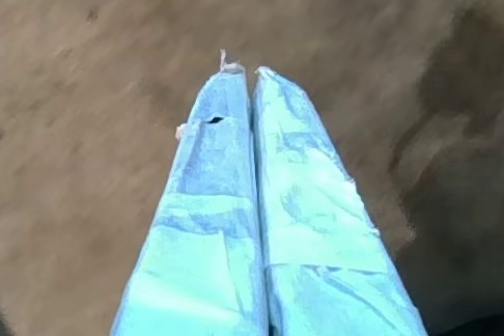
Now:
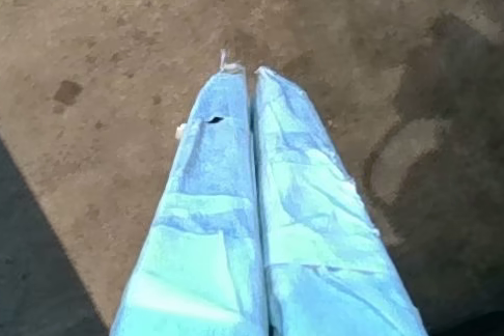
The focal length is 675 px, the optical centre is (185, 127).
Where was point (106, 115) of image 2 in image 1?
[27, 161]
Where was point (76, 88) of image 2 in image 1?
out of view
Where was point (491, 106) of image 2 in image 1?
[403, 157]
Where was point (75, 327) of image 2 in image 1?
out of view
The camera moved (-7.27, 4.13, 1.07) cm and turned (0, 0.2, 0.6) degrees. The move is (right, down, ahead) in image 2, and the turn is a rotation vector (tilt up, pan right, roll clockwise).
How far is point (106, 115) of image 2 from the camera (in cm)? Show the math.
Same point in image 1: (27, 161)
Lens distortion: small
Without the rotation = (27, 161) rotated by (0, -0.2, -0.6) degrees = (25, 163)
Parallax in x = 25 - 106 = -81 px
Pixels from centre = 25 - 185 = -160 px
Depth = (focal length * move right - pixels from centre * move ahead) / parallax = (675 * (-7.27) - (-160) * 1.07) / (-81) = (-4907.25 - (-171.2)) / (-81) = -4736.05 / (-81) = 58.5 cm
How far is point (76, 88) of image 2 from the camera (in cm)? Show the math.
Same point in image 1: out of view, so can't triangulate
Depth ≈ 57.2 cm
